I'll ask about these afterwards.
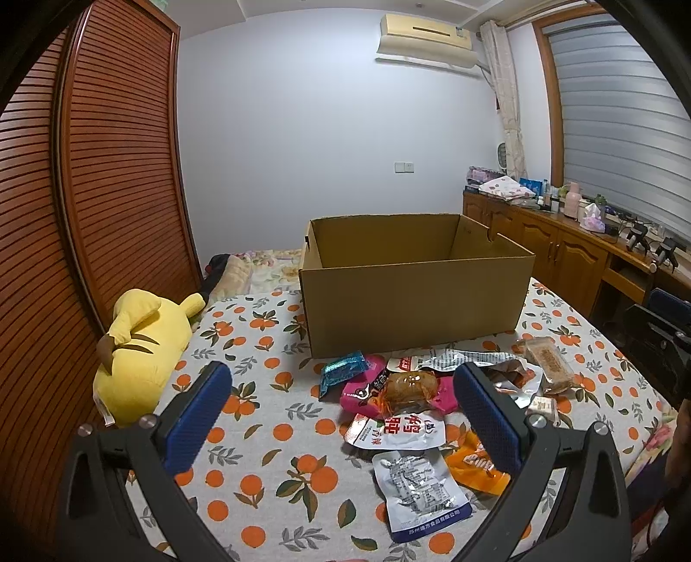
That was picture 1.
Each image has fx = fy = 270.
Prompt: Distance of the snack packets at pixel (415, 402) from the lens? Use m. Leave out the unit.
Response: 0.23

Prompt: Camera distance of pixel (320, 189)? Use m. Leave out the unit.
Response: 2.04

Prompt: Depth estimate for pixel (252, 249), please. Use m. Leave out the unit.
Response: 2.18

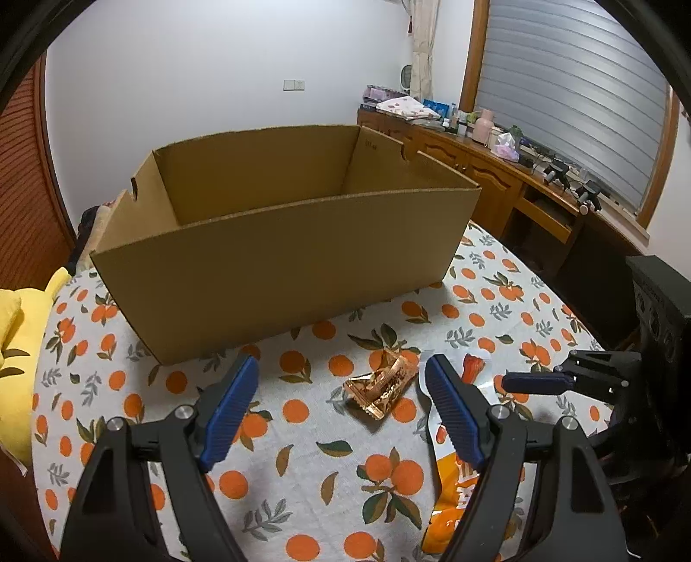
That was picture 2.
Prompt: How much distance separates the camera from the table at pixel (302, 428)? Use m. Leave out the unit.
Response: 0.17

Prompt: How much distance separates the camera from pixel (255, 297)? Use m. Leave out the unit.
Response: 0.18

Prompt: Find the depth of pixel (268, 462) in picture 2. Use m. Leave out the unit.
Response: 0.15

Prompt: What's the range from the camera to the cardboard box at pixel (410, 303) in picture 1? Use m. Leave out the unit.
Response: 0.30

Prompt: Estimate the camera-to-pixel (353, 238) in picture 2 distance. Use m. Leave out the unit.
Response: 0.18

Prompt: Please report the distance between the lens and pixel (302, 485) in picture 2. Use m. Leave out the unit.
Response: 0.14

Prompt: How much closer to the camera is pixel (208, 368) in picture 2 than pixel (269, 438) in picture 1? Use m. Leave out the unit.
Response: 0.03

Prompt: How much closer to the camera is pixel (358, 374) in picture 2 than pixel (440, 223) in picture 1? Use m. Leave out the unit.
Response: 0.29

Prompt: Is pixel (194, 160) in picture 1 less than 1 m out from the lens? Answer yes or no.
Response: no

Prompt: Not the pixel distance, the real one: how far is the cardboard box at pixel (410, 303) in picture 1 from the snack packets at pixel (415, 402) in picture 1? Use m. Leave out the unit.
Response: 0.11

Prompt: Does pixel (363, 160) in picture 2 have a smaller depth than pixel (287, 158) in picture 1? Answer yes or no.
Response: yes

